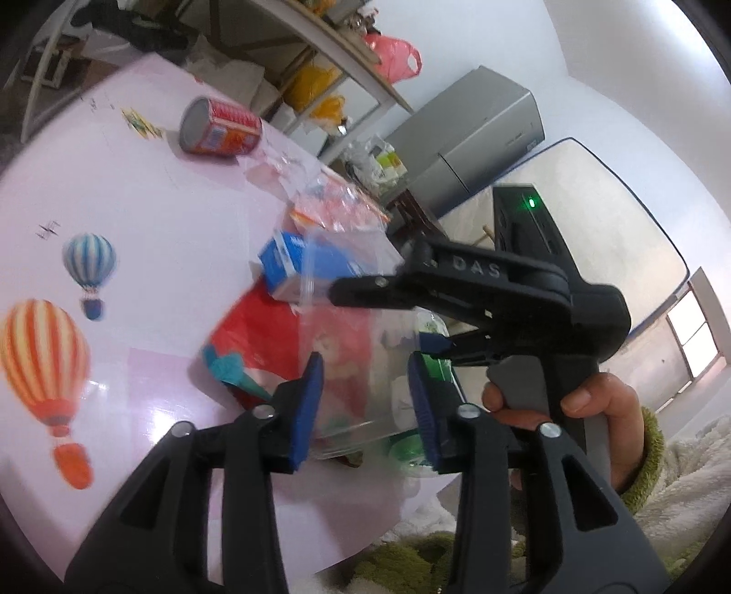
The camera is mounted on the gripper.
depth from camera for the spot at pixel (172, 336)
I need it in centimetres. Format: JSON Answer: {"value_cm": 14.0}
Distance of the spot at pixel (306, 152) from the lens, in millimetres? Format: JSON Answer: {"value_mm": 544}
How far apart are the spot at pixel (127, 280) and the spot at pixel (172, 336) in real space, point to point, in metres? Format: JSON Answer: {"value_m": 0.048}
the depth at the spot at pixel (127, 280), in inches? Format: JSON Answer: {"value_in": 5.1}
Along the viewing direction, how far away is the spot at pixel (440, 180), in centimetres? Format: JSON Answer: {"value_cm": 190.4}
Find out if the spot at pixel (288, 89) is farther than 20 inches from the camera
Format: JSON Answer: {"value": true}
